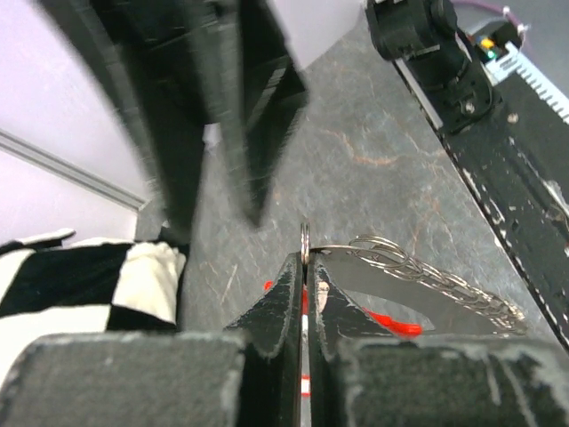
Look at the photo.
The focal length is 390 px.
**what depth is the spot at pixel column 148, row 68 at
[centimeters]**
17.5 centimeters.

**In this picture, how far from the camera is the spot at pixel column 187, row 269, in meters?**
0.735 meters.

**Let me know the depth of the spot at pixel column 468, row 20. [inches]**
20.7 inches.

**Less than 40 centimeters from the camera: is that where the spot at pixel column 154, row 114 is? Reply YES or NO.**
YES.

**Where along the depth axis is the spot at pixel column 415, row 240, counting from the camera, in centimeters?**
44.1 centimeters.

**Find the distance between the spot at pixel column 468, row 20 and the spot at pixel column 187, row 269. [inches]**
24.4 inches.

